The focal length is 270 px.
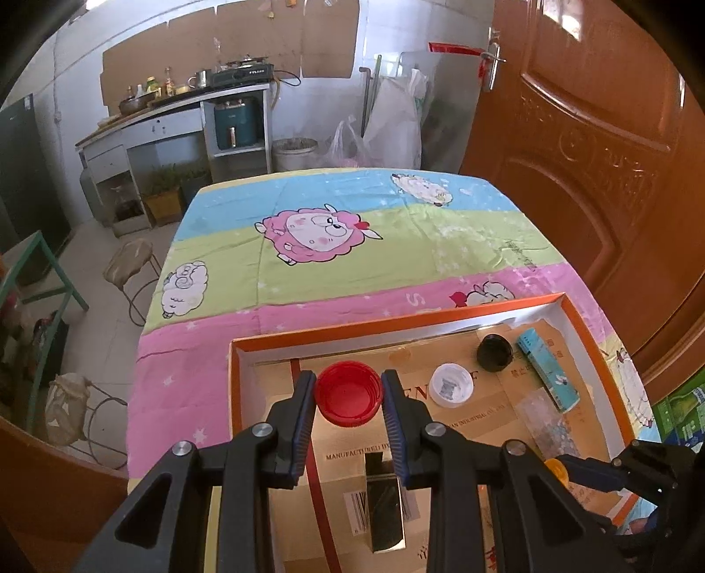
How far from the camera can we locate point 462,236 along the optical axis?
306mm

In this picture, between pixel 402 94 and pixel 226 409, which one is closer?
pixel 226 409

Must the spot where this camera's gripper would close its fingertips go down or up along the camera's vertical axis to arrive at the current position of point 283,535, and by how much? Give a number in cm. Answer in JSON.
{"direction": "down", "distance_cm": 9.5}

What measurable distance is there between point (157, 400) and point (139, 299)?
1.217 m

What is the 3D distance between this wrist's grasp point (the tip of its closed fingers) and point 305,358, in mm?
63

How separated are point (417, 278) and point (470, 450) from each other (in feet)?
0.653

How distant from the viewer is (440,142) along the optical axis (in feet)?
3.899

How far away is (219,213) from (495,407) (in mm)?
366

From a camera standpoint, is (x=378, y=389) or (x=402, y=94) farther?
(x=402, y=94)

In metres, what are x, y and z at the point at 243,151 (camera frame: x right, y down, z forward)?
(-0.575, -0.845, 1.205)

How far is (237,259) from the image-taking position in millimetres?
253

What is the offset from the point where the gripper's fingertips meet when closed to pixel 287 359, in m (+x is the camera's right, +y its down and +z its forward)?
(-0.044, 0.001, 0.053)

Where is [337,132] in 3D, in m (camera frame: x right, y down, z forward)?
(-0.053, -0.722, 0.943)

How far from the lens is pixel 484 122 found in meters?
0.654

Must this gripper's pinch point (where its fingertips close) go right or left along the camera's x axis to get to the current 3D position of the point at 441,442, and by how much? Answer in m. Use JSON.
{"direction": "right", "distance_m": 0.028}

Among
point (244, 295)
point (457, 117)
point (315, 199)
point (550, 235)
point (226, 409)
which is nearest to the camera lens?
point (226, 409)

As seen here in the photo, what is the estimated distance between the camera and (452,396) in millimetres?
166

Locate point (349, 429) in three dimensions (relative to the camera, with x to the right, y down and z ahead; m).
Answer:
(-0.001, 0.076, 0.158)

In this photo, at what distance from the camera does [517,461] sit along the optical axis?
5.8 centimetres

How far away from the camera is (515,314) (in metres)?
0.208

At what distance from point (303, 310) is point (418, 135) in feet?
4.054

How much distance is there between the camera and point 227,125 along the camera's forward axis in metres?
1.096

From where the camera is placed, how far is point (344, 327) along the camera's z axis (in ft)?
0.558

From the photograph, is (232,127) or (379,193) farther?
(232,127)

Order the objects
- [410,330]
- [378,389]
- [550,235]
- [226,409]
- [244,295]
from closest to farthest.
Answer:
[378,389]
[226,409]
[410,330]
[244,295]
[550,235]

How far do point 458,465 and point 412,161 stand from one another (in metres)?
1.357

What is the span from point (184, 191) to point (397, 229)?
5.053 feet
